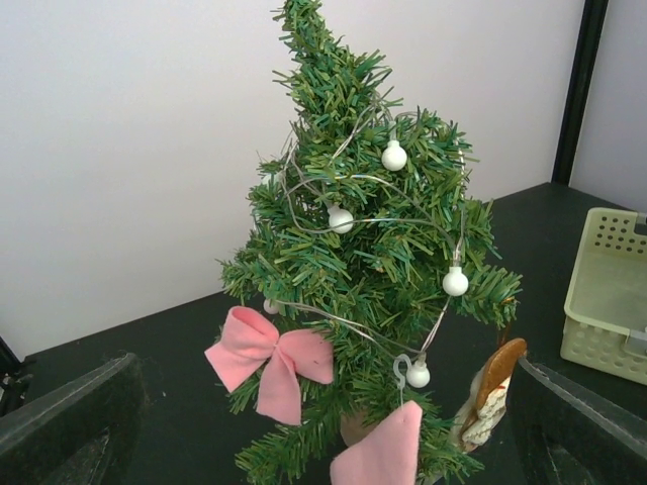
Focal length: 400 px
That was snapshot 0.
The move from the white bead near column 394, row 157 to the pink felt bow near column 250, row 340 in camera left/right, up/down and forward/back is 10.2 cm left, 13.0 cm down and 7.3 cm forward.
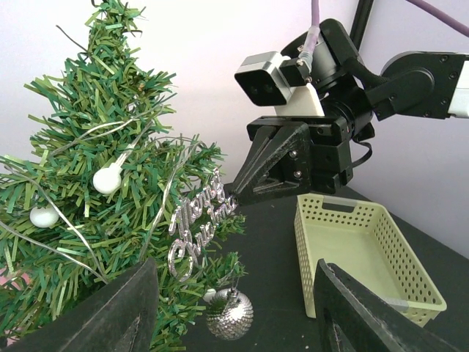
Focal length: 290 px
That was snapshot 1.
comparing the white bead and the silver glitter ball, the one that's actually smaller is the white bead.
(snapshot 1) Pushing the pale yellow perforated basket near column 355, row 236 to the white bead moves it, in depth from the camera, closer
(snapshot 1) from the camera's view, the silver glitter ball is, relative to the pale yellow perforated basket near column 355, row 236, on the left.
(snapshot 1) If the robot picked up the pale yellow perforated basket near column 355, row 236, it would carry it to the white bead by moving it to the left in the frame.
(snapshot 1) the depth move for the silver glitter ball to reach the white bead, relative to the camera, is closer
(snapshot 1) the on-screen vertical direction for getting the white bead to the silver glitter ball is down
